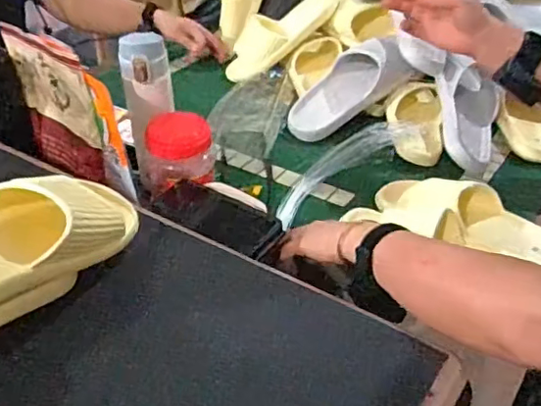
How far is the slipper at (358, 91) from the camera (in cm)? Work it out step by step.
Edge pixels: (286, 127), (400, 52)
Physical size across the line of sight ≈ 24.0 cm
Size in pixels = √((400 − 286)² + (127 − 52)²) = 136 px
Focal length ≈ 570 px
Distance = focal length × physical size ÷ size in pixels = 570 × 24.0 ÷ 136 = 100.6 cm
